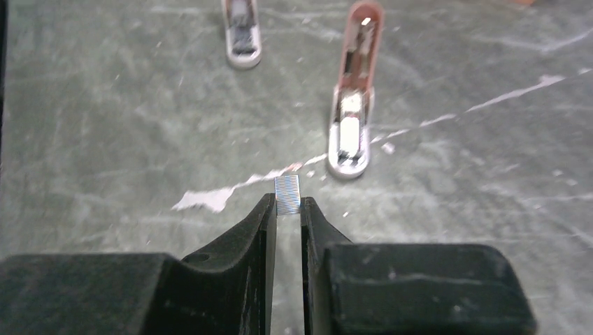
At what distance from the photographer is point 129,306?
0.030 m

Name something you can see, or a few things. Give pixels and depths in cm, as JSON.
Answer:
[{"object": "pink stapler", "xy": [353, 91], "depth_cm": 21.3}]

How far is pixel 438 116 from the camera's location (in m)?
0.233

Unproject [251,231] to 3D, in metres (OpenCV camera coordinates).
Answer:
(-0.016, 0.021, 0.096)

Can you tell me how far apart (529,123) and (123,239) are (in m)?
0.299

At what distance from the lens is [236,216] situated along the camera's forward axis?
7.57 inches

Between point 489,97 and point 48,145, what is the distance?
0.333 meters

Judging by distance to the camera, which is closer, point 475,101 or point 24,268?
point 24,268

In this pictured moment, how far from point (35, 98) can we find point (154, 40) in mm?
99

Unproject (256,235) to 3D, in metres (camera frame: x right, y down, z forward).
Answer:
(-0.014, 0.021, 0.093)

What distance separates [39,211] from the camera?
0.189 m

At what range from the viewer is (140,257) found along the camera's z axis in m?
0.034

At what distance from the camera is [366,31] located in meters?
0.188

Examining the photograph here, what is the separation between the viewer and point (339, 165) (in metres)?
0.201

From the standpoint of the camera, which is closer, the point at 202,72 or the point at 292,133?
the point at 292,133

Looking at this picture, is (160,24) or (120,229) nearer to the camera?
(120,229)

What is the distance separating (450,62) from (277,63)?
0.489 ft

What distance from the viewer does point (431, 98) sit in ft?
0.790
